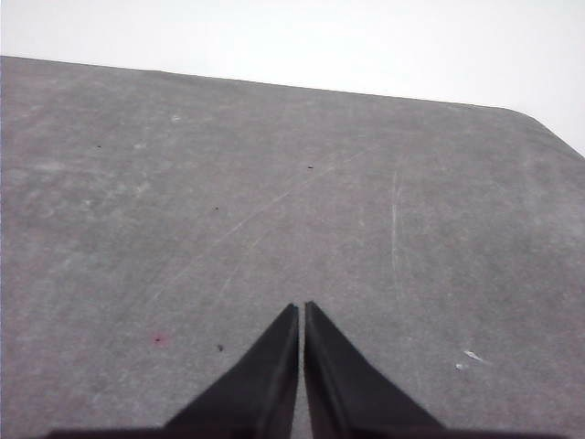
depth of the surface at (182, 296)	27.7 centimetres
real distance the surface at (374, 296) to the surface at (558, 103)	58.4 centimetres
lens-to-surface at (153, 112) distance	53.3 centimetres
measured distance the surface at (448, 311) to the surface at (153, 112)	42.9 centimetres
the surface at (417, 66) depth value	65.7 centimetres
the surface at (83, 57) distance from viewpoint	66.2 centimetres
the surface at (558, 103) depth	67.9 centimetres
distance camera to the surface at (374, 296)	29.7 centimetres
